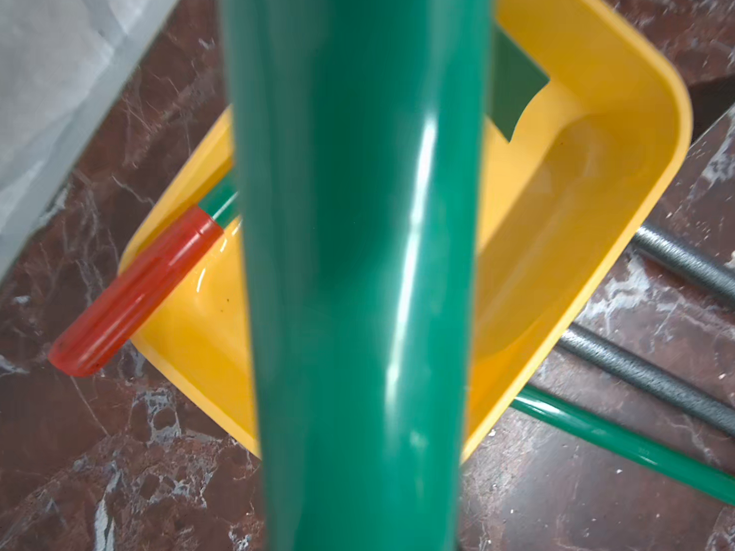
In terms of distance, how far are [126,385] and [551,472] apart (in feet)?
1.210

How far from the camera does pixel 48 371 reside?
27.9cm

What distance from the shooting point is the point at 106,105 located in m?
0.296

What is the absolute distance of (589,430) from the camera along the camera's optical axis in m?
0.270

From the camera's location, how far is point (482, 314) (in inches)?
11.23

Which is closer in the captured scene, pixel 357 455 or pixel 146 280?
pixel 357 455

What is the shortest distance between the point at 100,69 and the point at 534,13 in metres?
0.366

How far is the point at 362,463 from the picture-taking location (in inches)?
3.00

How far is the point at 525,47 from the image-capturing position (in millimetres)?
275

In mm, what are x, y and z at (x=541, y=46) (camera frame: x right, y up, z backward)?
(135, 166, -267)

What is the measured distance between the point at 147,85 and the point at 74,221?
4.88 inches

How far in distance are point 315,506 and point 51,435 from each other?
1.116 ft

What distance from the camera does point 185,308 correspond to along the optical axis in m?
0.261

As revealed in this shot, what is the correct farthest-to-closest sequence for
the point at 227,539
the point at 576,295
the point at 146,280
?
the point at 227,539 > the point at 576,295 > the point at 146,280

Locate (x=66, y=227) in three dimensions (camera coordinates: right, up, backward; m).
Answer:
(-0.255, 0.038, -0.283)

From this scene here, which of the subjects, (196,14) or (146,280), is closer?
(146,280)

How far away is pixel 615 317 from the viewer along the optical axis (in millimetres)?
294

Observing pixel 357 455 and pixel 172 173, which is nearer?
pixel 357 455

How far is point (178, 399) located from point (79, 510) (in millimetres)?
120

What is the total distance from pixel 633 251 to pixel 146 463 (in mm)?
450

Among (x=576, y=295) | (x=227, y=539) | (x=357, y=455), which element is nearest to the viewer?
(x=357, y=455)

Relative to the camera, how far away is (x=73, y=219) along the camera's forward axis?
284mm

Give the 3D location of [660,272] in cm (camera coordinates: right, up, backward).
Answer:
(25.4, 0.2, -29.6)
